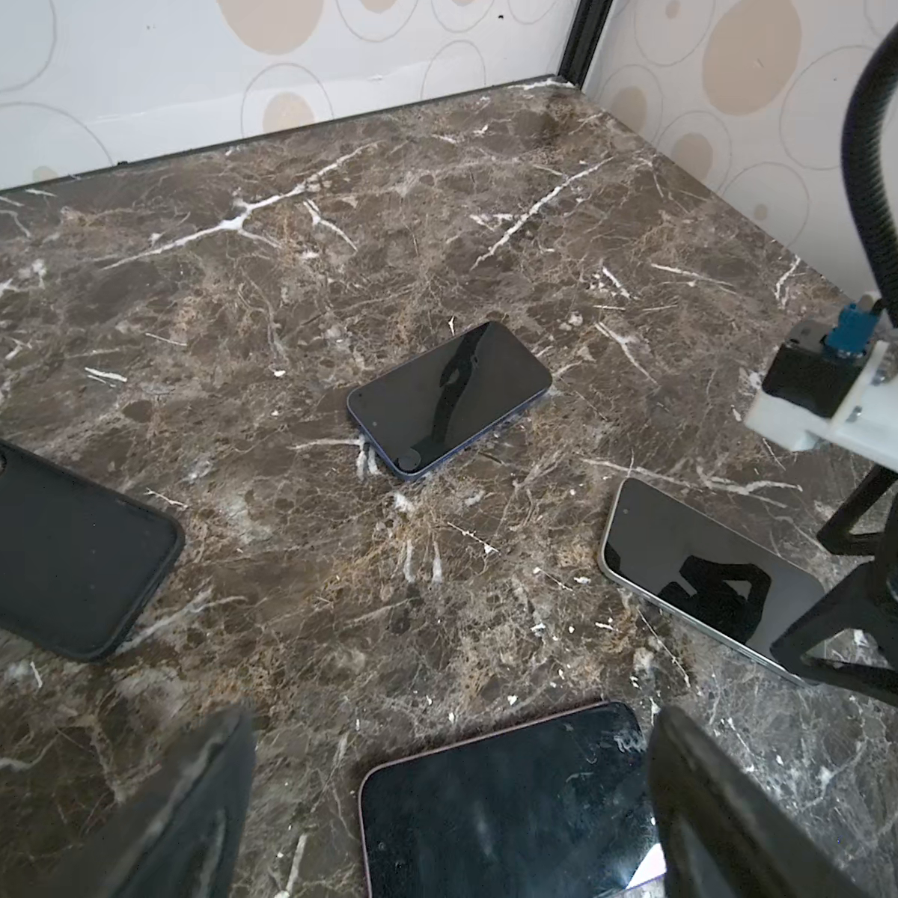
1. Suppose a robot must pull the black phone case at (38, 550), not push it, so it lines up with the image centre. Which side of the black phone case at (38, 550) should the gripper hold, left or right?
right
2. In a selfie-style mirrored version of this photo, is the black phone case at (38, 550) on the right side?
yes
